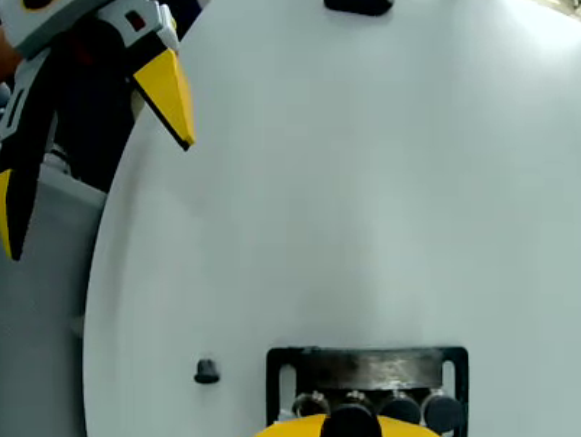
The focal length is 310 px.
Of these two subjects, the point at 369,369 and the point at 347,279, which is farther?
the point at 347,279

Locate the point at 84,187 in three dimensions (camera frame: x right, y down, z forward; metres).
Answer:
(-0.226, -0.044, 0.281)

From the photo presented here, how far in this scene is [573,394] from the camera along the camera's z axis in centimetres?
13.2

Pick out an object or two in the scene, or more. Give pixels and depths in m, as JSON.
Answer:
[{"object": "dark held stopper", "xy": [351, 420], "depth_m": 0.102}]

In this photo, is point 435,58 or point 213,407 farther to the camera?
point 435,58

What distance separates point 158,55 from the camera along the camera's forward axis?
121 mm

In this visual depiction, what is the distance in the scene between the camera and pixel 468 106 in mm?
257

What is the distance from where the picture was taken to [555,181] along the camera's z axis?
20.8cm

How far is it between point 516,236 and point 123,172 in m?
0.383

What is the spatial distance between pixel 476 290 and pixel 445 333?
0.040m

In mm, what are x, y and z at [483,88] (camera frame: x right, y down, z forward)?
(198, -152, 266)

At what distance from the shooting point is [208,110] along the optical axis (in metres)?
0.310

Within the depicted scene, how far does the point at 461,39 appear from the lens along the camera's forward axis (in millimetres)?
308

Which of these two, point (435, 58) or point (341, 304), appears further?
point (435, 58)

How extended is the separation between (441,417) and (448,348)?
0.075 metres

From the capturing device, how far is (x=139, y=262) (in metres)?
0.250

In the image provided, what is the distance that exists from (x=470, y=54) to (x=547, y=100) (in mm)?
109

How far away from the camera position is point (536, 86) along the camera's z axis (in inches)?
10.31
